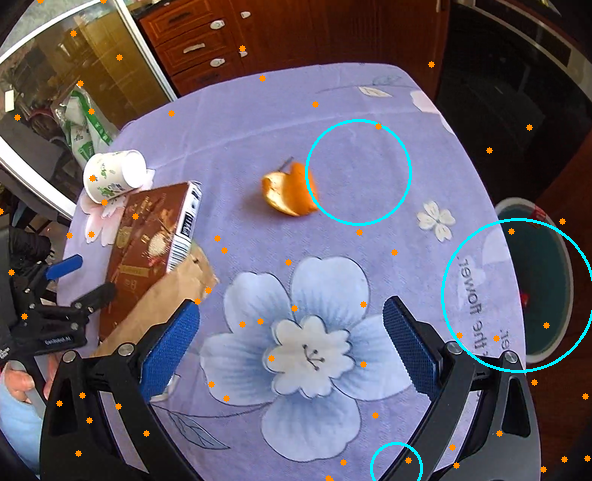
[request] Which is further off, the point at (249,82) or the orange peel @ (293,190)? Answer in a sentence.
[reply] In terms of distance to the camera, between the point at (249,82) and the orange peel @ (293,190) the larger belongs to the point at (249,82).
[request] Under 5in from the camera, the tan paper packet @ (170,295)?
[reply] No.
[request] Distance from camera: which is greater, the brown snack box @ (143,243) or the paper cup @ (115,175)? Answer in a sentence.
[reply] Of the brown snack box @ (143,243) and the paper cup @ (115,175), the one sitting further away is the paper cup.
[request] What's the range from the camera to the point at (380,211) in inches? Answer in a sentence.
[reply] From where the picture was taken, the point at (380,211) is about 7.6in away.
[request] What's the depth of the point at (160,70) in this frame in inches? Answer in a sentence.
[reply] Looking through the camera, the point at (160,70) is about 33.0in away.
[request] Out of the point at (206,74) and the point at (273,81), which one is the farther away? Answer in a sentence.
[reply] Between the point at (206,74) and the point at (273,81), the object deeper in the scene is the point at (206,74).
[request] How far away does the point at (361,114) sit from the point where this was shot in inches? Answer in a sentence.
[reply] The image puts the point at (361,114) at a depth of 9.8in.
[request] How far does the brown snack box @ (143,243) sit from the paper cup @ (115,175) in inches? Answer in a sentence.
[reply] Measured in 3D, the distance from the paper cup @ (115,175) to the brown snack box @ (143,243) is 5.1in.
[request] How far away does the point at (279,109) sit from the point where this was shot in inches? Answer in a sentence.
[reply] The camera's distance to the point at (279,109) comes out to 10.8in.
